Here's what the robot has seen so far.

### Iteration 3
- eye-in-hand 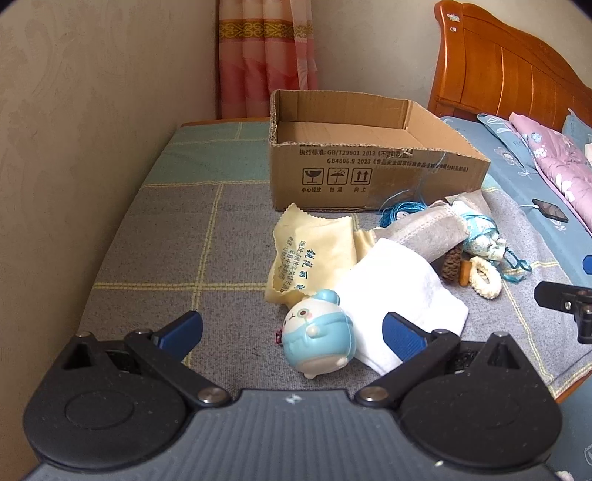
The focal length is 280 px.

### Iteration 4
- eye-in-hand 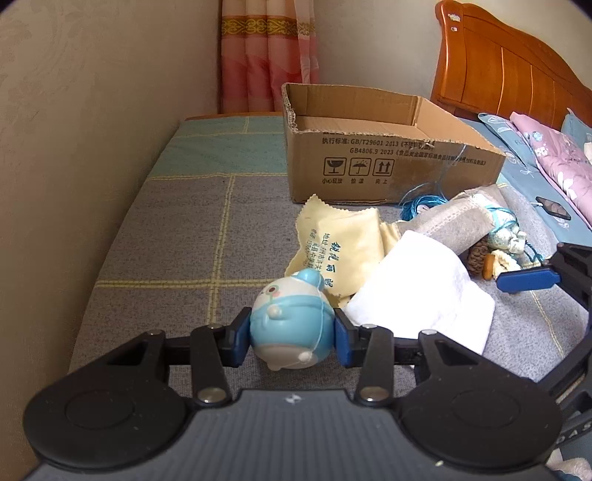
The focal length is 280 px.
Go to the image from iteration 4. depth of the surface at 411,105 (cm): 42
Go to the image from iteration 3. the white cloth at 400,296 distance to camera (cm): 19
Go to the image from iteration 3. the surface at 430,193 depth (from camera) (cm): 28
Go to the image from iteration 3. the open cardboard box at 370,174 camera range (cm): 26
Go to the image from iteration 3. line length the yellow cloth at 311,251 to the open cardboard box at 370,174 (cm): 10
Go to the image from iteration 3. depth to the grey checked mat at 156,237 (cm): 26
